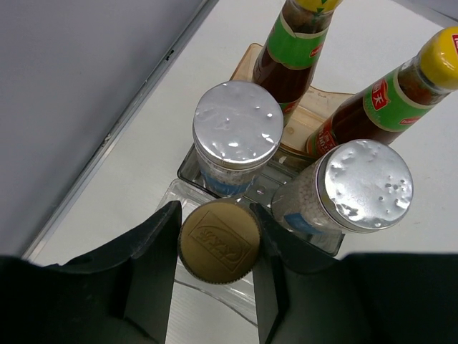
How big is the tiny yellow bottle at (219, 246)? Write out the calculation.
Real span ~ 3.2 cm
Opposite edges: (219, 199), (219, 284)
Span in pixels = 284 - 199 = 85 px
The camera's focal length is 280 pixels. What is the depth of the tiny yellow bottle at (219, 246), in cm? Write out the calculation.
Distance from the camera = focal length * real span / span in pixels = 280 * 3.2 / 85 = 10.5 cm
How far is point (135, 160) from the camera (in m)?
0.324
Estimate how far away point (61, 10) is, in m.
0.226
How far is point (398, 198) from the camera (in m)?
0.167
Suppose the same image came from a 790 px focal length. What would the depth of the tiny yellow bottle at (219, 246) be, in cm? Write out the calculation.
Distance from the camera = focal length * real span / span in pixels = 790 * 3.2 / 85 = 29.7 cm
